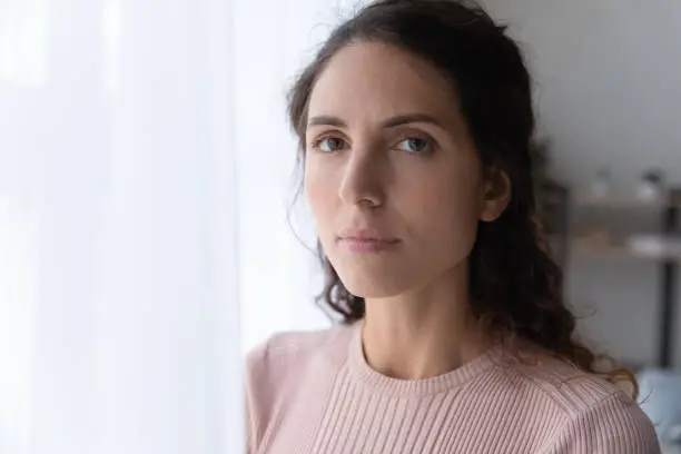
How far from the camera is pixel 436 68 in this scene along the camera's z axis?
2.42ft

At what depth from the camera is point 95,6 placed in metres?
0.56

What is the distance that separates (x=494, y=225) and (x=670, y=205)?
2149 millimetres

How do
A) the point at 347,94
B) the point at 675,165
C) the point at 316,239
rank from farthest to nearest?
the point at 675,165
the point at 316,239
the point at 347,94

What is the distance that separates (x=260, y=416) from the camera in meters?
0.88

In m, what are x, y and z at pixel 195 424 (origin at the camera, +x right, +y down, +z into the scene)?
(-0.12, 0.16, 0.66)

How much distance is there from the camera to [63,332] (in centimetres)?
55

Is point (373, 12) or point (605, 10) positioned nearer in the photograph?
point (373, 12)

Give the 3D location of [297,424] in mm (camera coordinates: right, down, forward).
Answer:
(-44, 205, 849)

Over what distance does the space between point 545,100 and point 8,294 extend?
2.76 meters

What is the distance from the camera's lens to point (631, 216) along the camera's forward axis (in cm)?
298

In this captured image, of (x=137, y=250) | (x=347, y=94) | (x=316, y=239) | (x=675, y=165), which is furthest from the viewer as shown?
(x=675, y=165)

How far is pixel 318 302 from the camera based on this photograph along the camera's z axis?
1021mm

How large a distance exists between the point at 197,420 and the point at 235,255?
14 centimetres

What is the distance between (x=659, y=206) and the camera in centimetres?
286

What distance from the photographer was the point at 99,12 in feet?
1.84

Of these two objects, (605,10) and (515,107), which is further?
(605,10)

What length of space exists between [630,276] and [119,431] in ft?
8.94

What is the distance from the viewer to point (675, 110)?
2.92 meters

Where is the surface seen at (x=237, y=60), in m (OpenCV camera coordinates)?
(-0.11, -0.18, 0.89)

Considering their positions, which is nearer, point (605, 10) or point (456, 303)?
point (456, 303)

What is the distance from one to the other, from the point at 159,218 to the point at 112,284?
0.22ft

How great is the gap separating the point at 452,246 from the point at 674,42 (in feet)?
8.15
